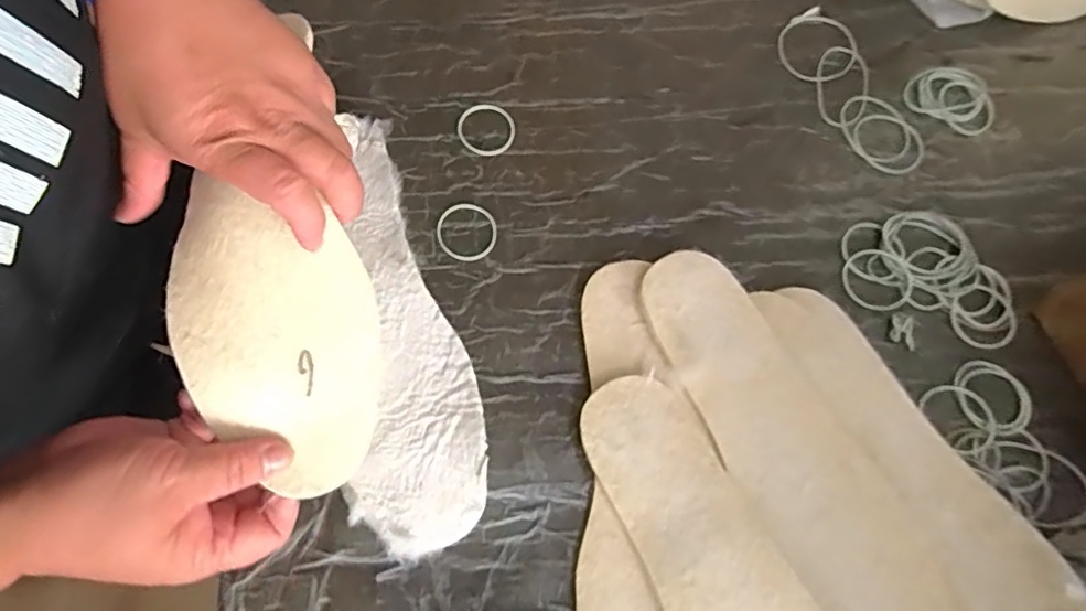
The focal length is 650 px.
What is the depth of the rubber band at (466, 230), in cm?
45.1
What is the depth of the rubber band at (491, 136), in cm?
47.9
